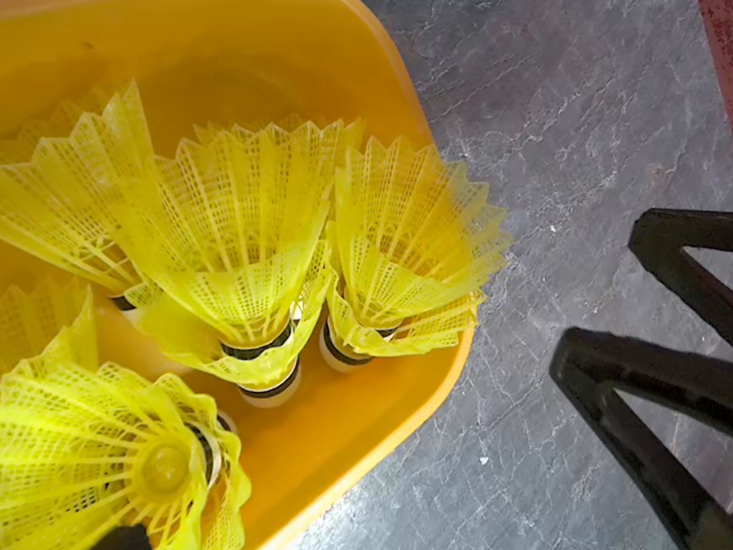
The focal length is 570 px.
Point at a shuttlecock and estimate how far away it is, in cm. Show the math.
Location: (419, 240)
Opposite edges: (411, 353), (427, 146)
Size in the image = sqrt((427 - 411)^2 + (353 - 146)^2) = 208 px
True size: about 7.5 cm
Distance from the camera = focal length * true size / size in the image = 570 * 7.5 / 208 = 20.6 cm
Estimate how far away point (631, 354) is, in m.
0.130
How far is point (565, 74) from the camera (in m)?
0.387
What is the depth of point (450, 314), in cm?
21.9
